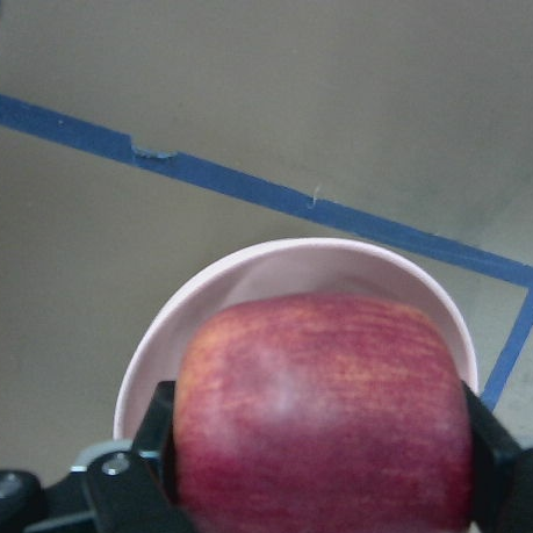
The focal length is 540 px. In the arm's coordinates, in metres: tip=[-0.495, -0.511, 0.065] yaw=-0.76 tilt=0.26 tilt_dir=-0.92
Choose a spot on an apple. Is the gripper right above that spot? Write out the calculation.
Apple: at (322, 429)
Spot straight below the gripper: (309, 408)
Offset right in the image ≈ -0.012 m (as if seen from straight overhead; perspective puts the point's pixel right of the landing spot)
Offset up in the image ≈ 0.019 m (as if seen from straight overhead; perspective puts the point's pixel below the landing spot)
Image right, in the arm's axes = (cos(yaw), sin(yaw)) = (cos(-0.76), sin(-0.76)) = (0.725, -0.689)
Image up, in the arm's axes = (-sin(yaw), cos(yaw)) = (0.689, 0.725)
Move = offset right × image right + offset up × image up = -0.012 × (0.725, -0.689) + 0.019 × (0.689, 0.725) = (0.004, 0.022) m
Goal = tip + move = (-0.495, -0.511) + (0.004, 0.022) = (-0.491, -0.489) m
Distance to move = √(0.004² + 0.022²) = 0.022 m
Lined up (within 0.02 m)? 0.022 ≥ 0.02, so no
